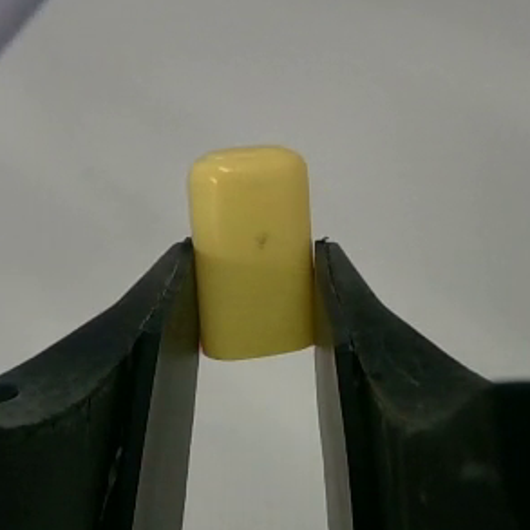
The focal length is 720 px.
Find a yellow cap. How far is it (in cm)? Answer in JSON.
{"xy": [246, 190], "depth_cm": 13.6}
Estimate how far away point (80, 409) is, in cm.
6.8
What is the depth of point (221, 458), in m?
0.38
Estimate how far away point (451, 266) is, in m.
0.38
